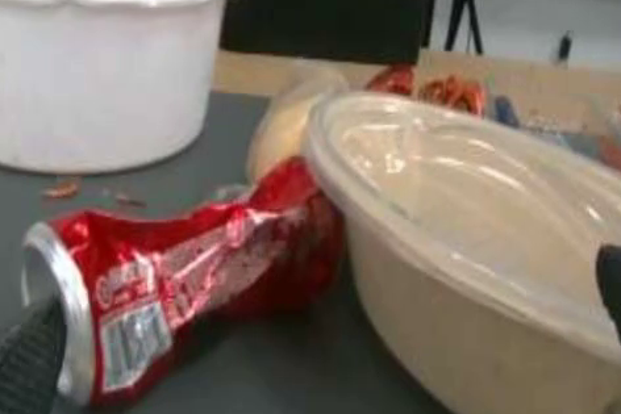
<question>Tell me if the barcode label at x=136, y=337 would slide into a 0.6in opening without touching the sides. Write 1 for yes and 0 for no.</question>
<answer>0</answer>
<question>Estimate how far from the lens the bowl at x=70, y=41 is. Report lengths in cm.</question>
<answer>36.9cm</answer>
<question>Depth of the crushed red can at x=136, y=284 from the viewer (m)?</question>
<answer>0.245m</answer>
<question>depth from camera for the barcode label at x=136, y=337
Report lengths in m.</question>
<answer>0.242m</answer>
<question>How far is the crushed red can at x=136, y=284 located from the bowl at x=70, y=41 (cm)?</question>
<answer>17.1cm</answer>
